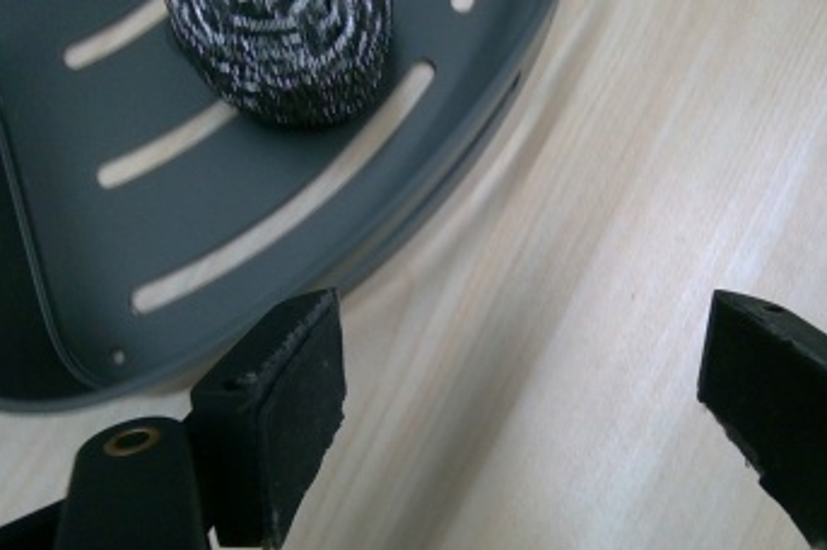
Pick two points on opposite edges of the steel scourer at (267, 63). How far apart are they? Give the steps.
Actual size ≈ 5.0 cm
Edges: (194, 63), (386, 63)
Size in pixels = 386 - 194 = 192 px
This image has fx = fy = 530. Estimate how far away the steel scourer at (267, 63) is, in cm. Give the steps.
Depth = focal length * actual size / size in pixels = 530 * 5.0 / 192 = 13.8 cm
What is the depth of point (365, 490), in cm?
15.5
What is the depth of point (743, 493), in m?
0.161
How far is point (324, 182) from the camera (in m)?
0.164
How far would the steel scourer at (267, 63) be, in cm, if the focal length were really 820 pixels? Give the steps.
Depth = focal length * actual size / size in pixels = 820 * 5.0 / 192 = 21.4 cm
